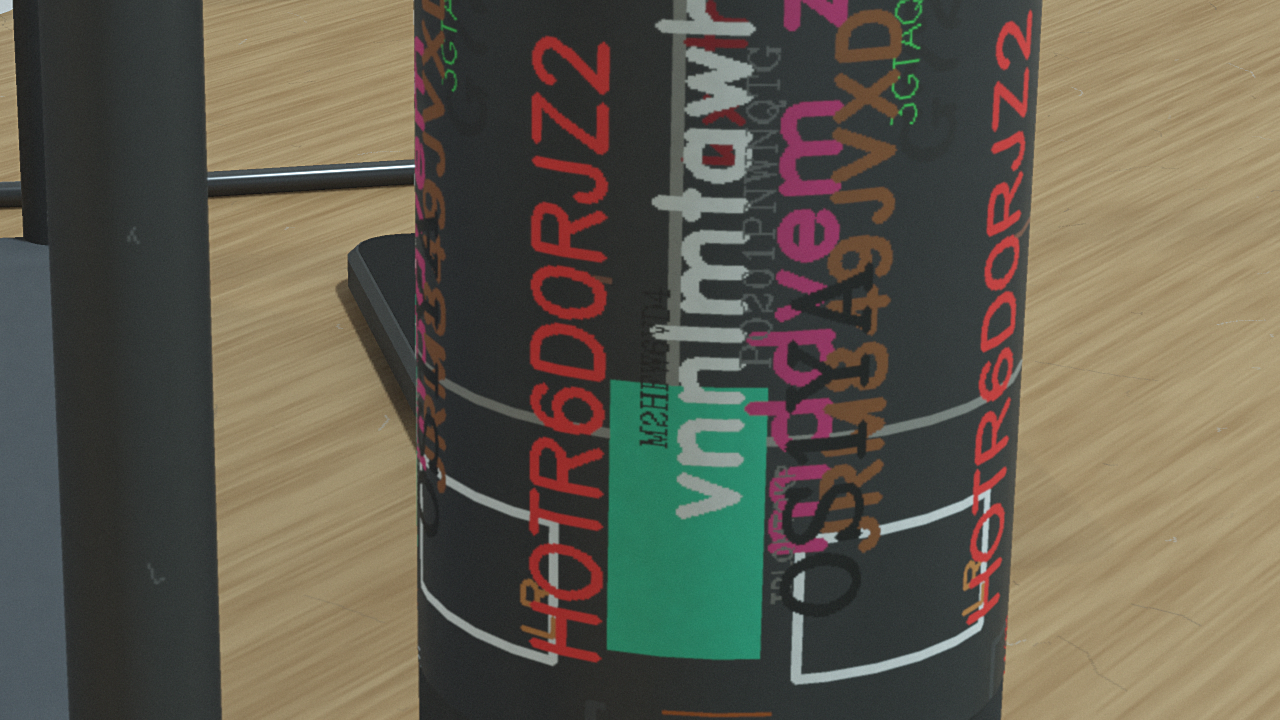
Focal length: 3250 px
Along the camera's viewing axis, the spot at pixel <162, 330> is ten inches out.
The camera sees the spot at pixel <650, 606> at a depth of twelve inches.
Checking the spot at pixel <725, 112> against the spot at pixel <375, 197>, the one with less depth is the spot at pixel <725, 112>.
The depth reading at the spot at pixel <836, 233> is eleven inches.
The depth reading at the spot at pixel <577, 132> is eleven inches.
